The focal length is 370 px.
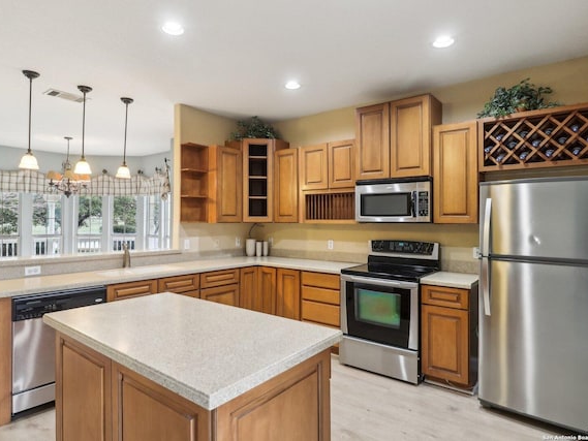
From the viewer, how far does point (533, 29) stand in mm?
2493

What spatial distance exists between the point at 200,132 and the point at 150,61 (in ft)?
4.59

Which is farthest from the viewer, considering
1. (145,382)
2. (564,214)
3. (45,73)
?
(45,73)

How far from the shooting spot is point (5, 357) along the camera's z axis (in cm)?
259

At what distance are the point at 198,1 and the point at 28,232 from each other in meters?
6.66

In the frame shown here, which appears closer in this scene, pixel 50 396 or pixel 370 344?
pixel 50 396

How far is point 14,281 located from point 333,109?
3.54 m

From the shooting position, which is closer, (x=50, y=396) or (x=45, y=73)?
(x=50, y=396)

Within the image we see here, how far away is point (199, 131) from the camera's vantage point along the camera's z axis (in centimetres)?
440

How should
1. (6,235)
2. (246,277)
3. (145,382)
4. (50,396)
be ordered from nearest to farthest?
(145,382)
(50,396)
(246,277)
(6,235)

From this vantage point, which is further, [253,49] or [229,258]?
[229,258]

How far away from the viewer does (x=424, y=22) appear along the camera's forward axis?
2408 mm

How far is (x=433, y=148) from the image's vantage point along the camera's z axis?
3328 millimetres

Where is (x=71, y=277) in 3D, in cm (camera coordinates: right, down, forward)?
(-187, 48, 314)

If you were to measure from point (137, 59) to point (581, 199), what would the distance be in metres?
3.36

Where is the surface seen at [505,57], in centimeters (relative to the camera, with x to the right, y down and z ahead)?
(170, -131, 292)

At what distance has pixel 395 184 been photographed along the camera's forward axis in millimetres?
3494

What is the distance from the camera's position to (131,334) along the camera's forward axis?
5.24 ft

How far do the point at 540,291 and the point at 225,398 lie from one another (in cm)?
227

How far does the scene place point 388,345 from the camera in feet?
10.7

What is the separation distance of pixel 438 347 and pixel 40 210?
748cm

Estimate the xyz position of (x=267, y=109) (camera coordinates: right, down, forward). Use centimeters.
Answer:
(-32, -133, 442)

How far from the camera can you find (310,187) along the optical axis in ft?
13.9
